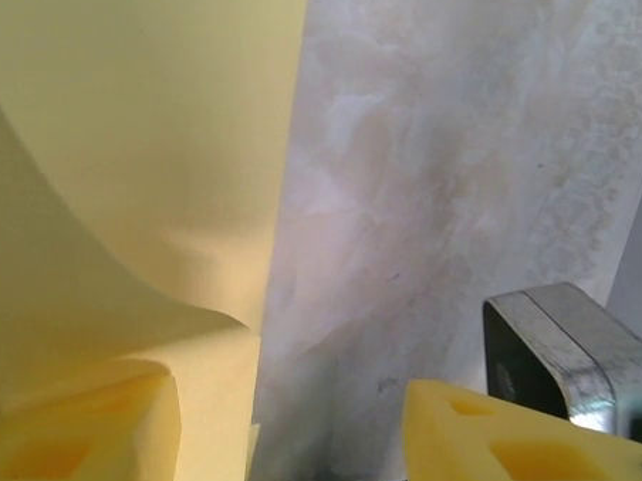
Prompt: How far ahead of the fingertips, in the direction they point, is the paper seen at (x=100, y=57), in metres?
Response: 0.011

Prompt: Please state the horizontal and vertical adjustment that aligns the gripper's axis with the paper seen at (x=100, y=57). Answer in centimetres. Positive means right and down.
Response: [-2.8, -5.5]

